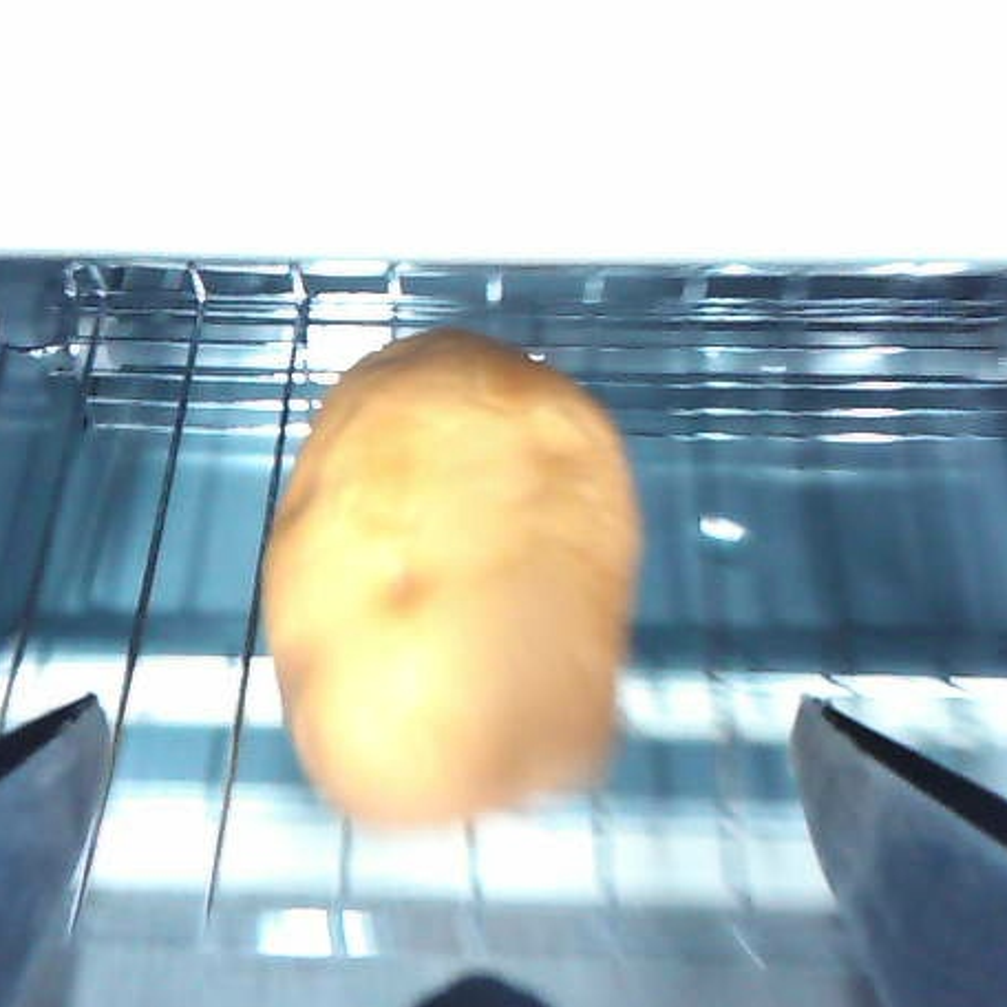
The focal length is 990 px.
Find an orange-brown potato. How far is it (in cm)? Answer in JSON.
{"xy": [458, 539], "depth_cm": 15.1}
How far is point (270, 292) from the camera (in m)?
0.28
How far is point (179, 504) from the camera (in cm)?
26.2
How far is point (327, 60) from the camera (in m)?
0.09
